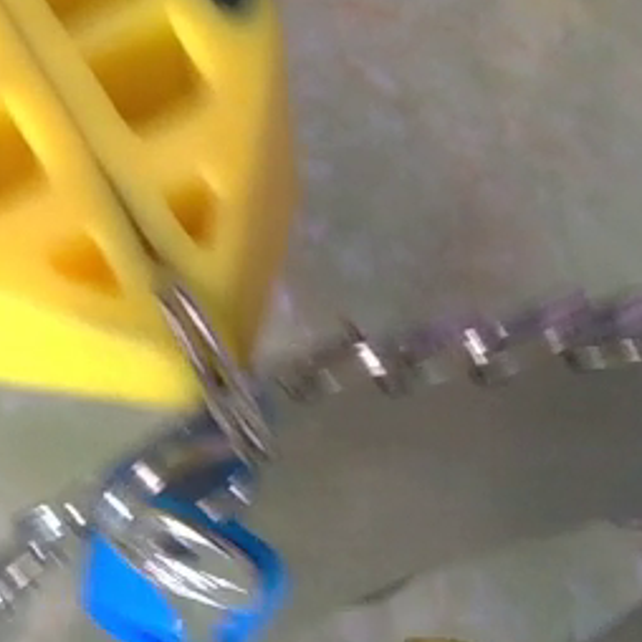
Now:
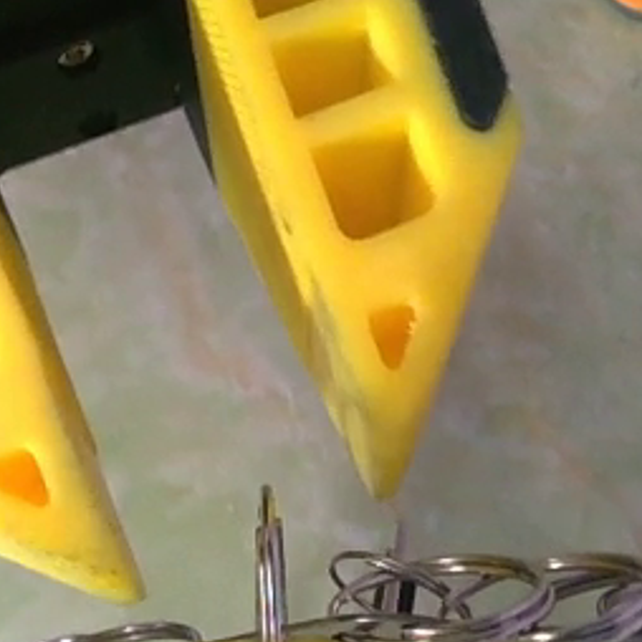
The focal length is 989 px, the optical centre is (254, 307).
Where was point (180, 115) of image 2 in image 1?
hidden
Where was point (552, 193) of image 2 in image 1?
[497, 153]
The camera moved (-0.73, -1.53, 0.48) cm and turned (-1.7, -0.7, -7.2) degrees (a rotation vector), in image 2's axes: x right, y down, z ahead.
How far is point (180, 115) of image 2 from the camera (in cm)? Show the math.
In image 1: hidden, so can't triangulate
Estimated depth ≈ 40.5 cm
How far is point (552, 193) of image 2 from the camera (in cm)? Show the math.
In image 1: (497, 153)
Lens distortion: small
Without the rotation = (497, 153) rotated by (1.7, 0.7, 7.2) degrees = (530, 155)
Parallax in y = 155 - 193 = -38 px
Pixels from centre = 155 - 307 = -152 px
Depth = (focal length * move down - pixels from centre * move ahead) / parallax = (989 * (-1.53) - (-152) * 0.48) / (-38) = (-1513.17 - (-72.96)) / (-38) = -1440.21 / (-38) = 37.9 cm
